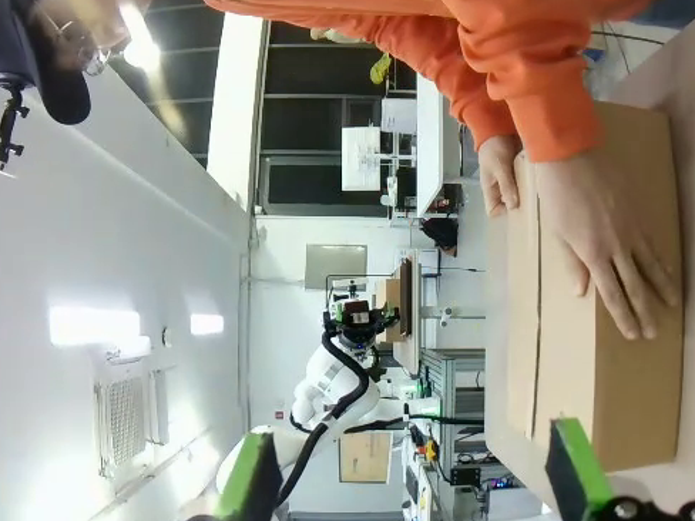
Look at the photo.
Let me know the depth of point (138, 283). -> 123.2 in
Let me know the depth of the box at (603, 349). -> 16.1 in
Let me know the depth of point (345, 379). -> 40.8 in
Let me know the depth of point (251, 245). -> 220.5 in
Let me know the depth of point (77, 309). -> 93.9 in
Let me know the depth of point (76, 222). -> 95.5 in
